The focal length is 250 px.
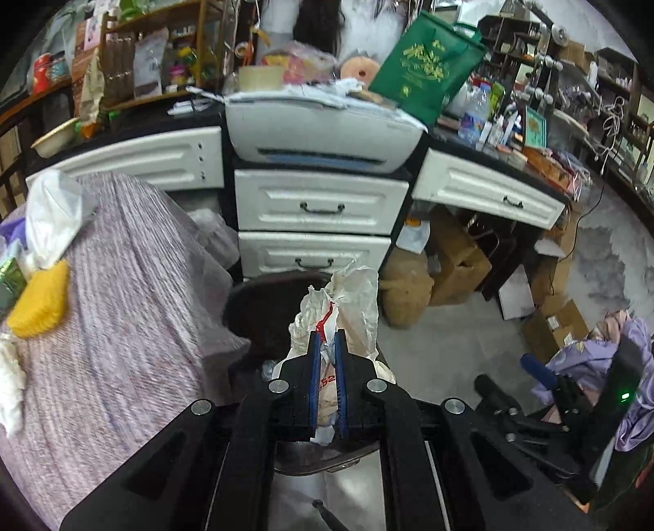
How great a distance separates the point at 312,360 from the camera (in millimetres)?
91

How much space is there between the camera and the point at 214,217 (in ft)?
1.886

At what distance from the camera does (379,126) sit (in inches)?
16.60

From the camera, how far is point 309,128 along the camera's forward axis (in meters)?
0.418

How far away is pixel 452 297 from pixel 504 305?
0.401 metres

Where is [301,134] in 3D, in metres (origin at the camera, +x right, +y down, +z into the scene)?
(-0.050, -0.270, 0.428)

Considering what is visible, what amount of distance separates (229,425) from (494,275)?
1.356 m

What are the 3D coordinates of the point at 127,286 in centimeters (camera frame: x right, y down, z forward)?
(-16.5, 0.9, 15.8)

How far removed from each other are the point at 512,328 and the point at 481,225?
604 mm

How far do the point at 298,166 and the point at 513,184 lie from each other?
0.646 meters

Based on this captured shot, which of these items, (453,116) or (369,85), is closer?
(369,85)

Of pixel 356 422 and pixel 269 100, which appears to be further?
pixel 269 100

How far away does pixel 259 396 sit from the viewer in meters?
0.070

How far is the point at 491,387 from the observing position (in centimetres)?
15.0

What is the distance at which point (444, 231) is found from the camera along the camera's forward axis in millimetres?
974

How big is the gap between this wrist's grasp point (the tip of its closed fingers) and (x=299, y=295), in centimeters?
31.3

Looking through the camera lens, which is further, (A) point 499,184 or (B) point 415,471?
(A) point 499,184

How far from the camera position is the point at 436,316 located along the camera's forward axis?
3.502 feet

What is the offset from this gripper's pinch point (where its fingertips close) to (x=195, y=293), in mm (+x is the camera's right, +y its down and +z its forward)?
(-103, -20, 47)

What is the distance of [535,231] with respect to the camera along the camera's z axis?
2.802 feet

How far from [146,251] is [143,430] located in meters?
0.155

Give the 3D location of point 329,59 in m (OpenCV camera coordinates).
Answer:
(0.005, -0.565, 0.476)

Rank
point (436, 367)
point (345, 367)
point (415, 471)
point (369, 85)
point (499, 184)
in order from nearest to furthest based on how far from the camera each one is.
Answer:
point (415, 471)
point (345, 367)
point (369, 85)
point (499, 184)
point (436, 367)

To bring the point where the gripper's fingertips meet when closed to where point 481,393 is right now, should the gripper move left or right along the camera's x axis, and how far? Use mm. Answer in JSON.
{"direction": "right", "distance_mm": 122}

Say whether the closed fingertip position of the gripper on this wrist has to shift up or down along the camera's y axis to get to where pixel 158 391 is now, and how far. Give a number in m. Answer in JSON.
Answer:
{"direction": "down", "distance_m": 0.036}

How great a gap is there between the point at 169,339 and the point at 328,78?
712 mm

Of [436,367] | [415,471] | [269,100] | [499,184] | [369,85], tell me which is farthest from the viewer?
[436,367]
